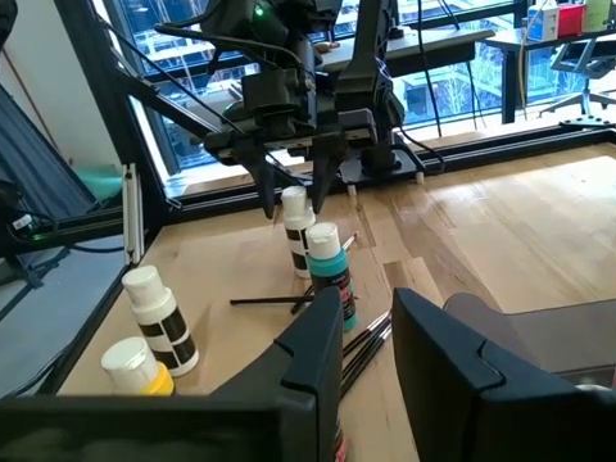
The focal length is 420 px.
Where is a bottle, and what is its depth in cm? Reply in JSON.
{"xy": [329, 268], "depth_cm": 34.6}
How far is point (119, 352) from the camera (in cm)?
24.8
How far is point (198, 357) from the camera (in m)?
0.378
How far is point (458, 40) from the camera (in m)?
1.025
